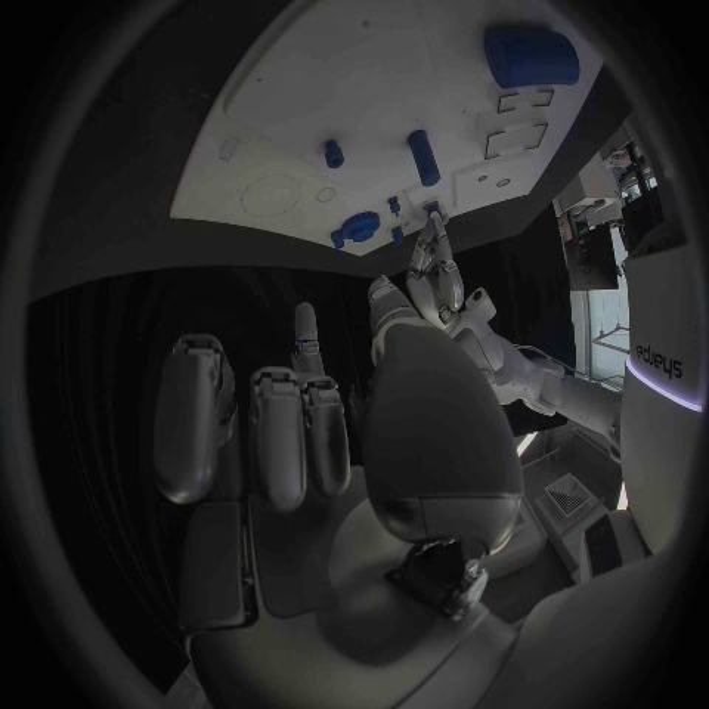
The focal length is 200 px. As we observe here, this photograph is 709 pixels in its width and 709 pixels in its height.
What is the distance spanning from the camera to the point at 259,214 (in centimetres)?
19.0

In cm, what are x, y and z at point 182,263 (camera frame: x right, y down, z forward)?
(-23.1, -10.0, 20.4)

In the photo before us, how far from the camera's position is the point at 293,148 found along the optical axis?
110mm

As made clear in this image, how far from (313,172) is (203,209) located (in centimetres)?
11.2

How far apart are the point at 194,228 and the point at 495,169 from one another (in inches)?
14.43

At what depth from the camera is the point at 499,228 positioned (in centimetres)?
43.0

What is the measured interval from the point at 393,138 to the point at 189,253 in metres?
0.26

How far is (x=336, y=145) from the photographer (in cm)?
11.6

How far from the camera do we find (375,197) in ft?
0.75

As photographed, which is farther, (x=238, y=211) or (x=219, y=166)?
(x=238, y=211)

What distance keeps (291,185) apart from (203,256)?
6.16 inches

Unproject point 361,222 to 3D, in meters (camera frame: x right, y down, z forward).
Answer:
(0.016, -0.152, 0.262)

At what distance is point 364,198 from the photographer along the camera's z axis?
226 mm

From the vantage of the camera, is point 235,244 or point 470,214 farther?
point 470,214

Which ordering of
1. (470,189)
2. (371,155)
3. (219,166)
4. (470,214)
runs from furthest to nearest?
(470,214) > (470,189) > (371,155) > (219,166)

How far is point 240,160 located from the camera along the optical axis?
11.3 centimetres

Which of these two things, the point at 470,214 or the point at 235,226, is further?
the point at 470,214

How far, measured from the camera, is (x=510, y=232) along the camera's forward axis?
0.48 metres

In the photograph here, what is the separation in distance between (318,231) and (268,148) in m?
0.16

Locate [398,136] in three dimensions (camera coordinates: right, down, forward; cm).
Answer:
(3.8, -14.0, 12.0)

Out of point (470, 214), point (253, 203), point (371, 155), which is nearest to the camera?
point (371, 155)

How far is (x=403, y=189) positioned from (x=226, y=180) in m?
0.21

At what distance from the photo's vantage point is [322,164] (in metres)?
0.14
